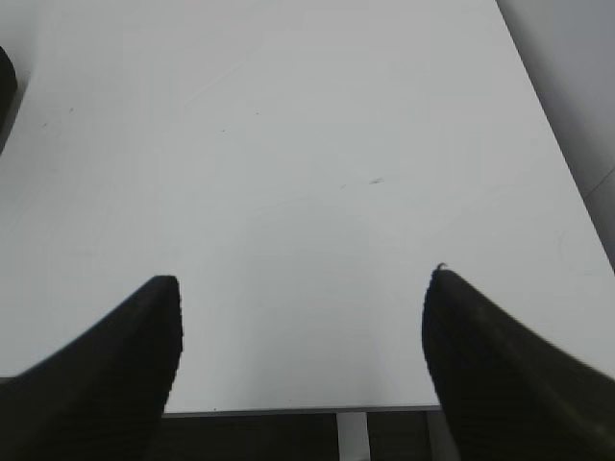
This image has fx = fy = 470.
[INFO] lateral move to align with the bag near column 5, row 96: 250 millimetres to the left
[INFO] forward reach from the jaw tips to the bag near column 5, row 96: 317 millimetres
